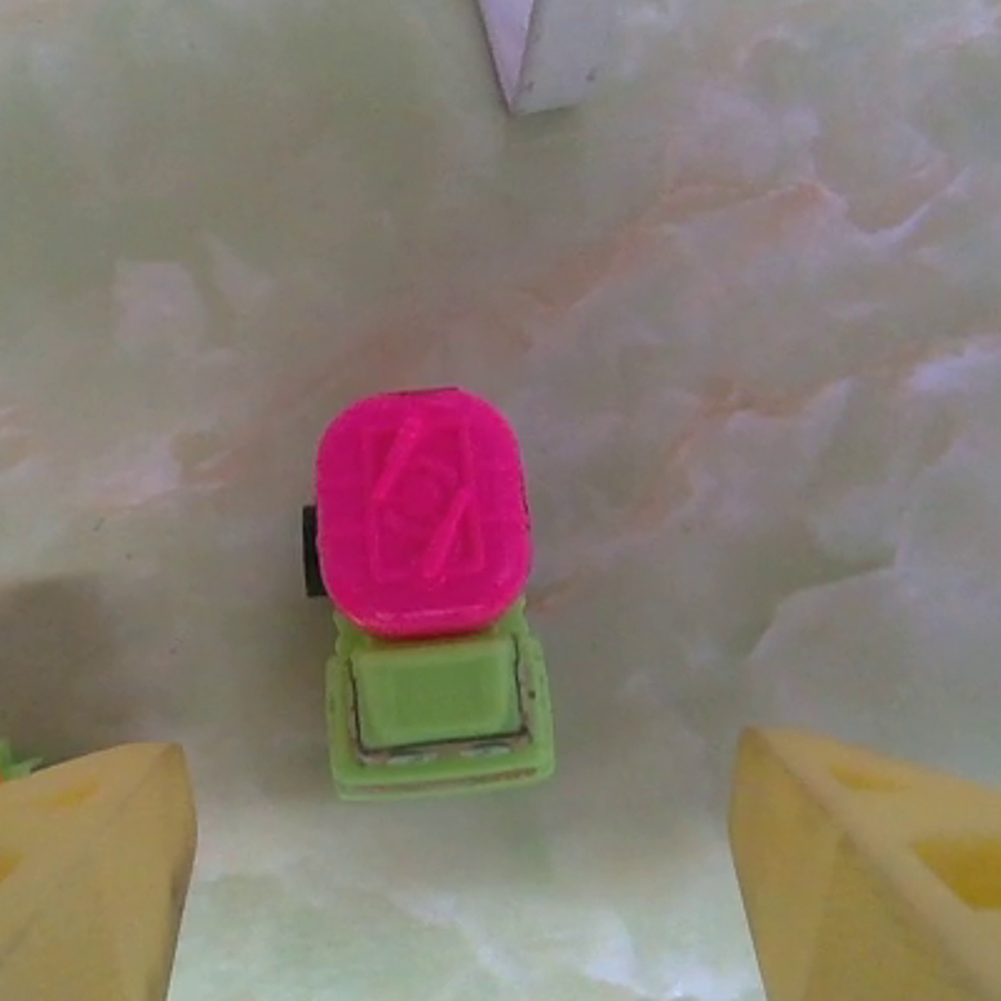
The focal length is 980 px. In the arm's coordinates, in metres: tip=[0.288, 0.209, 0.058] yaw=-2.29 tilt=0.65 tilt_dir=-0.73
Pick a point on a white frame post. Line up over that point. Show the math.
White frame post: pixel (546, 1)
Where the gripper would land: (461, 754)
Offset right in the image: about 0.013 m
Offset up in the image: about 0.093 m
Image right, in the arm's axes = (cos(yaw), sin(yaw)) = (cos(-2.29), sin(-2.29)) = (-0.659, -0.752)
Image up, in the arm's axes = (-sin(yaw), cos(yaw)) = (0.752, -0.659)
Move = offset right * image right + offset up * image up = 0.013 * (-0.659, -0.752) + 0.093 * (0.752, -0.659) = (0.061, -0.071) m
Target = tip + move = (0.288, 0.209) + (0.061, -0.071) = (0.349, 0.138) m
Distance to move = sqrt(0.061^2 + (-0.071)^2) = 0.094 m
Lined up before moving (within 0.02 m)? 0.094 >= 0.02, so no
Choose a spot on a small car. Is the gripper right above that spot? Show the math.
Small car: pixel (419, 524)
Where the gripper would land: (461, 754)
Offset right in the image: about -0.004 m
Offset up in the image: about 0.026 m
Image right, in the arm's axes = (cos(yaw), sin(yaw)) = (cos(-2.29), sin(-2.29)) = (-0.659, -0.752)
Image up, in the arm's axes = (-sin(yaw), cos(yaw)) = (0.752, -0.659)
Move = offset right * image right + offset up * image up = -0.004 * (-0.659, -0.752) + 0.026 * (0.752, -0.659) = (0.022, -0.014) m
Target = tip + move = (0.288, 0.209) + (0.022, -0.014) = (0.310, 0.195) m
Distance to move = sqrt(0.022^2 + (-0.014)^2) = 0.026 m
Lined up (within 0.02 m)? 0.026 >= 0.02, so no
